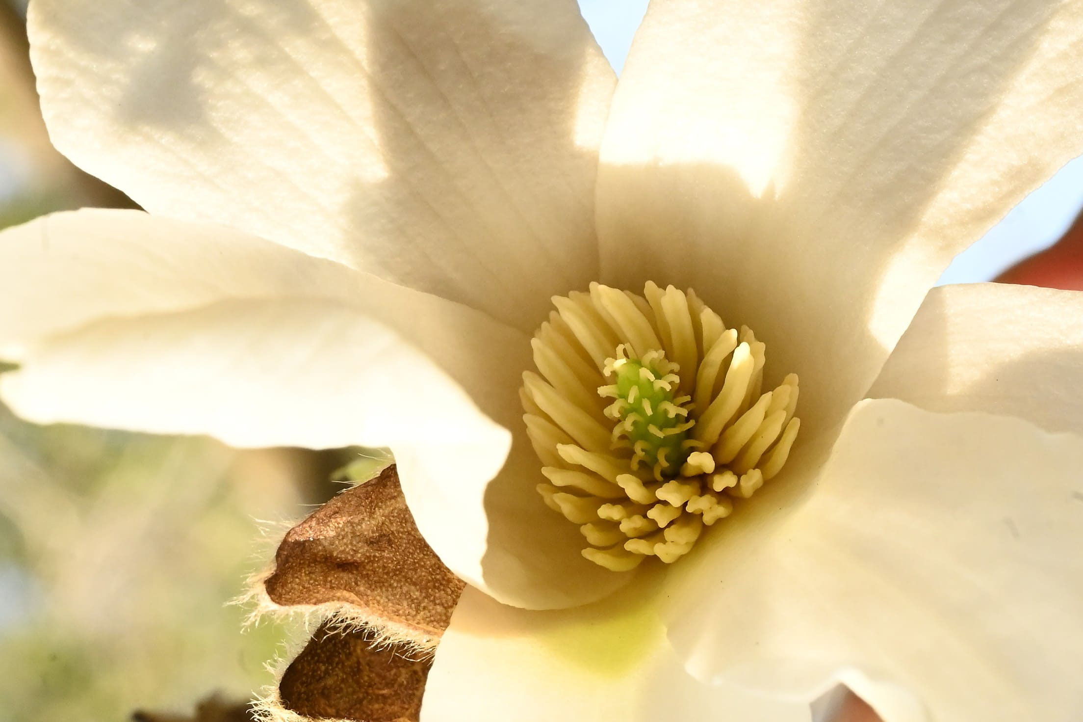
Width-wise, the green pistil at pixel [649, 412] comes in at 0.6 cm.
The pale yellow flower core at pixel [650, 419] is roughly 2.0 cm across.
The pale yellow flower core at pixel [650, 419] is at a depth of 10.7 cm.
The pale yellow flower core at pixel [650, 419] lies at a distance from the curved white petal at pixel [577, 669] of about 1.9 cm.
